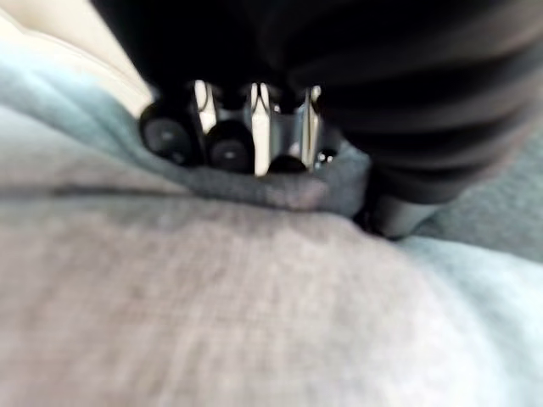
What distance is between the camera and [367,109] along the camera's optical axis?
0.05 metres

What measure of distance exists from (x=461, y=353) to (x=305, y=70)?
0.07m

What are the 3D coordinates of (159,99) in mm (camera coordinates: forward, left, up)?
(69, 32, 30)

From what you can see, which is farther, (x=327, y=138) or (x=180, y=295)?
(x=327, y=138)

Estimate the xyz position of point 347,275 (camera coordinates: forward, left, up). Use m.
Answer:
(0.060, -0.017, -0.015)

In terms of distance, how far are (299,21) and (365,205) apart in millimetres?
49

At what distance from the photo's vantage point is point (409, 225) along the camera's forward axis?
0.234 ft

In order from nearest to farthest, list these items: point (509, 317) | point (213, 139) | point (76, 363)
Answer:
point (76, 363) → point (509, 317) → point (213, 139)

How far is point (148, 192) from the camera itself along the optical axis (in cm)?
6.0

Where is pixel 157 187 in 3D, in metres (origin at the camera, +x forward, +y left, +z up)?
(0.061, 0.029, 0.006)

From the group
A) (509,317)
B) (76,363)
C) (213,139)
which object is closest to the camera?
(76,363)

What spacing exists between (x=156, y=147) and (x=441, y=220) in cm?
8.8

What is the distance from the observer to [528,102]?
3.9 cm

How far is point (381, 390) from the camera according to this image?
4.8 centimetres

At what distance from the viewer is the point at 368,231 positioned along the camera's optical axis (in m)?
0.08

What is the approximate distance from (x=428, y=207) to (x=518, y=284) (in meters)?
0.04

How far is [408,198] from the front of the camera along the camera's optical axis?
6.1cm

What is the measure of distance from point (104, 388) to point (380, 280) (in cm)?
5.8

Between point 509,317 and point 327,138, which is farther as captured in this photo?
point 327,138

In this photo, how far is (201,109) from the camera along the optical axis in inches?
5.45

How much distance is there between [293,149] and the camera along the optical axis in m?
0.10

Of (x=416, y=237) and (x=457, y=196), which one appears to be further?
(x=416, y=237)

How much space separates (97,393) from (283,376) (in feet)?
0.10
